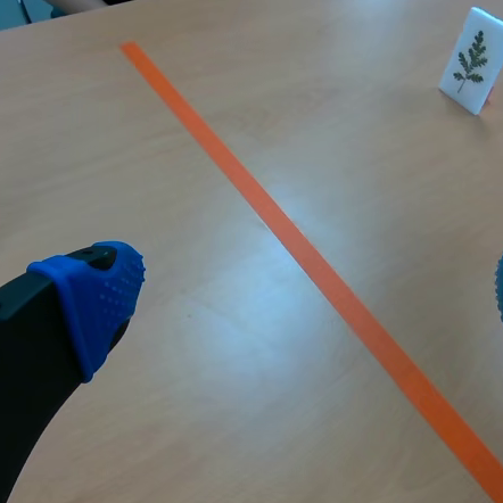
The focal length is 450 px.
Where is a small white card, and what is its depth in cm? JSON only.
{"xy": [487, 39], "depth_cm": 43.4}
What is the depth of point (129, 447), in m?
0.262
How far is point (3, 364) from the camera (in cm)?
7.0
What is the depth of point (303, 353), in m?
0.302
